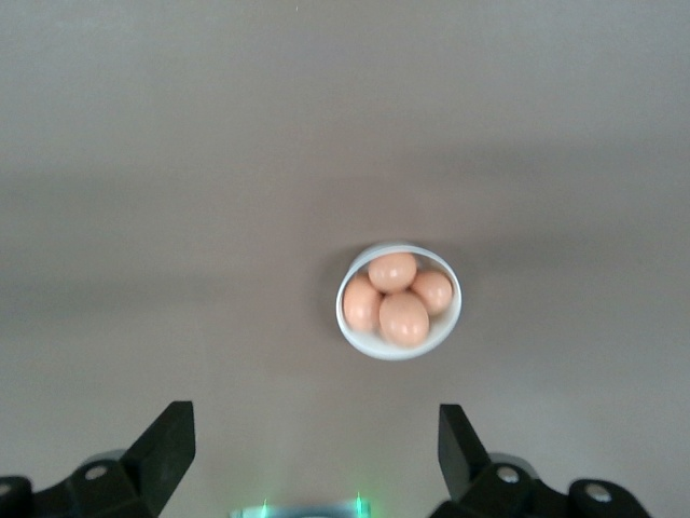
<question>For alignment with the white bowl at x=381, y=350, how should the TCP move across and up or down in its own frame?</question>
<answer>Shift 4.6 centimeters right and 5.7 centimeters down.</answer>
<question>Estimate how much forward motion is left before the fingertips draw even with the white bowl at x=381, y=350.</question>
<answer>Roughly 24.2 centimeters.</answer>
